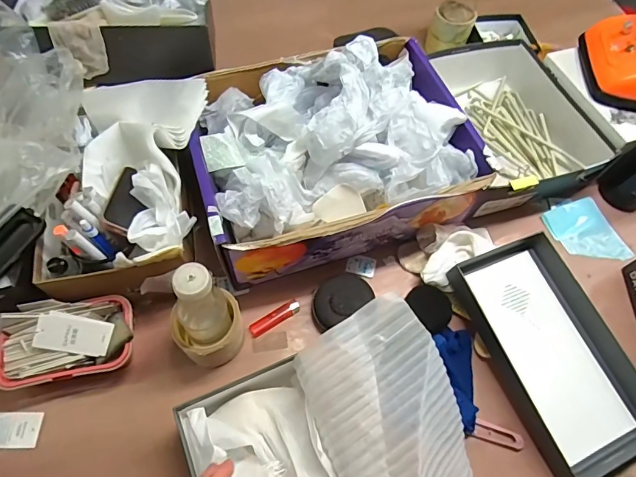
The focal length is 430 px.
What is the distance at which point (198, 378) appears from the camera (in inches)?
23.52

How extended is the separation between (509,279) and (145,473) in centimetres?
57.6

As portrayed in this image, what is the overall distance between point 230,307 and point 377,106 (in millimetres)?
353

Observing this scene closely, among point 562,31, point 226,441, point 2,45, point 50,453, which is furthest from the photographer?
point 562,31

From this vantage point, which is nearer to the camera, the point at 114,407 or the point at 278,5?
the point at 114,407

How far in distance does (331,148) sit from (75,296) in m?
0.397

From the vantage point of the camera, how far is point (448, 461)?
1.597 ft

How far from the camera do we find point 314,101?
2.238 feet

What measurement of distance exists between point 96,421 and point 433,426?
429 millimetres

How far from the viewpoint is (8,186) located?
1.744 ft

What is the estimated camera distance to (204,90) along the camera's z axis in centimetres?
59.0

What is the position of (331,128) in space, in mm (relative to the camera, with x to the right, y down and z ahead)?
(19, -156, 604)

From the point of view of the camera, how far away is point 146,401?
581 millimetres

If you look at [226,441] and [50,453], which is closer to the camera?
[226,441]

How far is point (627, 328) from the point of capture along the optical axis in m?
0.656

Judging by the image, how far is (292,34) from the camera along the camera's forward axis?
97.8 centimetres

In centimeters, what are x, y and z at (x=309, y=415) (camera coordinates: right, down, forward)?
(-1.0, 20.8, 50.1)

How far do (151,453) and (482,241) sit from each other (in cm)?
56.2

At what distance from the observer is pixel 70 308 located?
0.557 meters

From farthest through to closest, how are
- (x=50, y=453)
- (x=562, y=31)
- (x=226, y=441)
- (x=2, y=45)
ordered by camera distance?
(x=562, y=31) → (x=2, y=45) → (x=50, y=453) → (x=226, y=441)

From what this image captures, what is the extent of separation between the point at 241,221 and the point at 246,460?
28.2 cm

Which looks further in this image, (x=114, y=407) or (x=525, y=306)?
(x=525, y=306)

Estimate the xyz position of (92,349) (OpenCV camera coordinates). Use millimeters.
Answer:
(-289, 142, 547)
